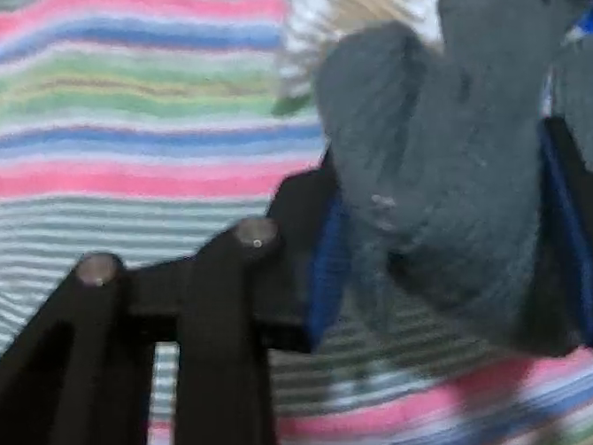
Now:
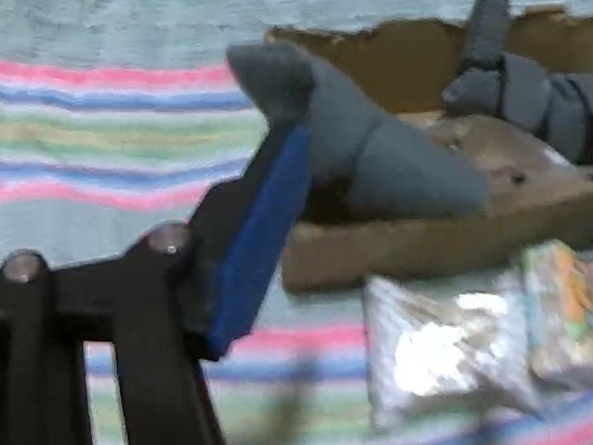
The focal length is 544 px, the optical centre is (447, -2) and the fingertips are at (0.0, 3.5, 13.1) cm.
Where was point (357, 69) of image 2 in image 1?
out of view
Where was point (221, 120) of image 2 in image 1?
out of view
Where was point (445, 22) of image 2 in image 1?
out of view
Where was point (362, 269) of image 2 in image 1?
out of view
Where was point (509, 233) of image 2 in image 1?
out of view
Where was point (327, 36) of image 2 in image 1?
out of view
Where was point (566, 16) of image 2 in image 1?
out of view
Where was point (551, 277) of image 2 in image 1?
out of view
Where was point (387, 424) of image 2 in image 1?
[296, 95]
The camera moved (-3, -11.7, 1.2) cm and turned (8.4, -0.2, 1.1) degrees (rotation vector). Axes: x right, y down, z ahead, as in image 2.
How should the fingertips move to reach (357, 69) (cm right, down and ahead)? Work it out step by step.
Match in image 1: out of view, so can't triangulate
Depth ≈ 30.5 cm
Right of the camera ≈ -5.2 cm
Down from the camera ≈ 4.1 cm
From the fingertips = (right, down, depth) - fingertips = (-5.2, 4.1, 30.5) - (0.0, 3.5, 13.1) = (-5.2, 0.6, 17.4) cm
Between the fingers? no
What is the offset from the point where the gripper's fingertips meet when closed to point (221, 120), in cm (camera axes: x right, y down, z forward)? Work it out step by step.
Match in image 1: out of view, so can't triangulate
Depth ≈ 31.1 cm
Right of the camera ≈ -14.0 cm
Down from the camera ≈ 7.6 cm
From the fingertips = (right, down, depth) - fingertips = (-14.0, 7.6, 31.1) - (0.0, 3.5, 13.1) = (-14.0, 4.1, 18.0) cm
Between the fingers? no
